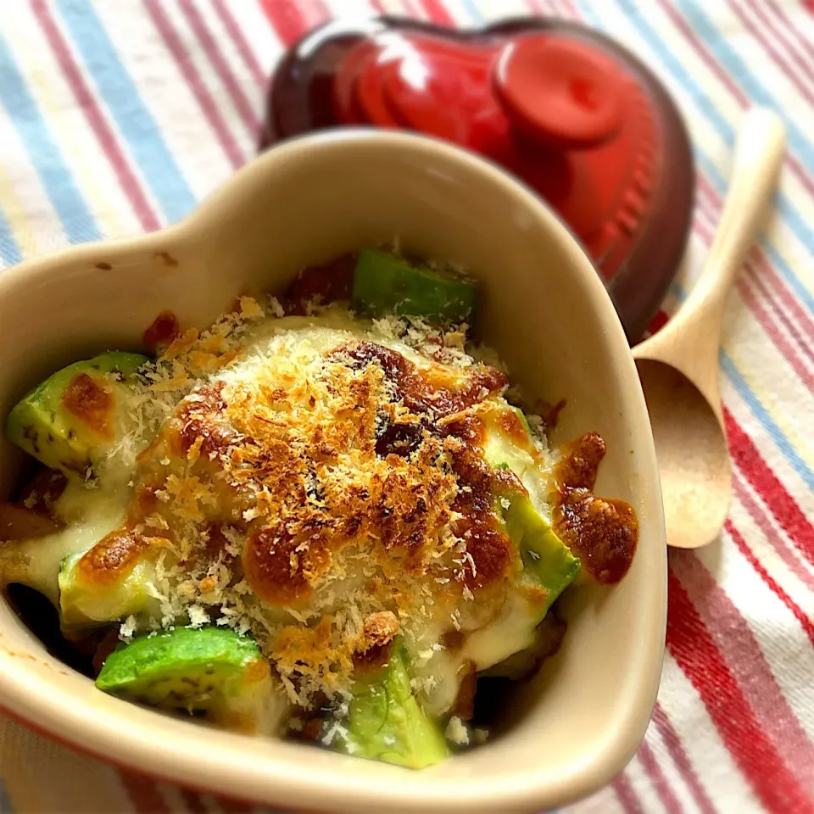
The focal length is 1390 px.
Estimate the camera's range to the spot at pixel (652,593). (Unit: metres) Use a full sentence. The camera is separated from the spot at pixel (652,593) by 0.220 metres.
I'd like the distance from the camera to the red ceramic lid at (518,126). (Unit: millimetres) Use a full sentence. Seen from the camera, the red ceramic lid at (518,126) lies at a depth of 283 millimetres.
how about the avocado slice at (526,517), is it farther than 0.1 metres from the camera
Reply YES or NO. YES
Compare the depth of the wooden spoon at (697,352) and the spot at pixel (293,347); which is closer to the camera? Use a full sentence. Depth-wise, of the wooden spoon at (697,352) and the spot at pixel (293,347), the nearer is the spot at pixel (293,347).
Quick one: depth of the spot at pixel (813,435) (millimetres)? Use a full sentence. The estimated depth of the spot at pixel (813,435) from the camera is 289 millimetres.
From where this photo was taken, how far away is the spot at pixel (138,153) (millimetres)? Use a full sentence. Seen from the camera, the spot at pixel (138,153) lies at a depth of 296 millimetres.
